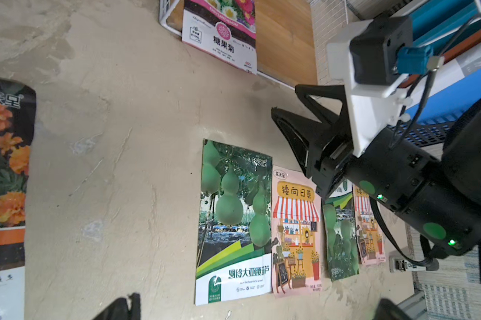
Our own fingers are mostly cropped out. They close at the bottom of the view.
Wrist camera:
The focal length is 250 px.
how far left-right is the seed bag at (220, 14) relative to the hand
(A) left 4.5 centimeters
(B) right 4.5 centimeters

(A) left 4.5 centimeters

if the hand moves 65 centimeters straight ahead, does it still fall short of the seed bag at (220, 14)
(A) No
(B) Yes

(A) No

